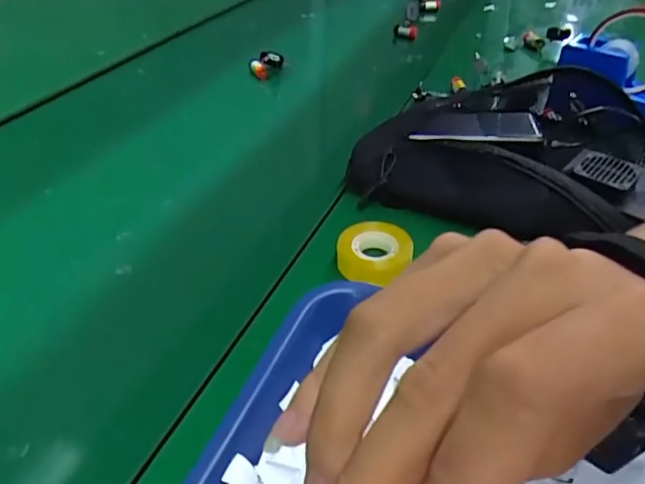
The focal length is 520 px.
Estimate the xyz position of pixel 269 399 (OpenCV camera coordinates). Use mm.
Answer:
(-29, 88, 290)

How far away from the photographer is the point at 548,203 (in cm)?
41.6

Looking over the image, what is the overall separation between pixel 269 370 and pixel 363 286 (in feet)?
0.286

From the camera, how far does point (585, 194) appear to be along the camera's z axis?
40.1 cm

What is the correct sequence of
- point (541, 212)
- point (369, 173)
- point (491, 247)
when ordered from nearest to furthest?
point (491, 247)
point (541, 212)
point (369, 173)

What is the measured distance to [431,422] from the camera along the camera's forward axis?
119 mm

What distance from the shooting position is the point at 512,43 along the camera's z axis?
30.98 inches

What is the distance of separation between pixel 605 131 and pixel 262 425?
0.416 meters

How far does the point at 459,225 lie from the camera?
457 millimetres

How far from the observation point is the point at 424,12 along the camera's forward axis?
0.974 m

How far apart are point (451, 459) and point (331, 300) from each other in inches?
9.21

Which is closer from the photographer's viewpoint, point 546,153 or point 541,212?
point 541,212

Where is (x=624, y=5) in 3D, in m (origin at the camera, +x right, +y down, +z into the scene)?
(0.841, -0.660, 1.452)

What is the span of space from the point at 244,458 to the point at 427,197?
0.911 ft

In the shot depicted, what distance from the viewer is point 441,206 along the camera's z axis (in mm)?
456

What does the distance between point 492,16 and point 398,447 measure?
1.049 meters

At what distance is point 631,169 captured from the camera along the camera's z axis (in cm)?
40.0

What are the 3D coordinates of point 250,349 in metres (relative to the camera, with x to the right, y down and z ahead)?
(-0.048, 0.071, 0.348)

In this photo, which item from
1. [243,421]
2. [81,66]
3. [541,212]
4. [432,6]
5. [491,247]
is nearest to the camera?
[491,247]

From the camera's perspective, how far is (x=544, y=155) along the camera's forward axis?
1.589ft

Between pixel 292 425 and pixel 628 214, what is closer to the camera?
pixel 292 425

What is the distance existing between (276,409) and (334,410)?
0.163 metres

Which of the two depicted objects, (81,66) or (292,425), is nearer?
(292,425)
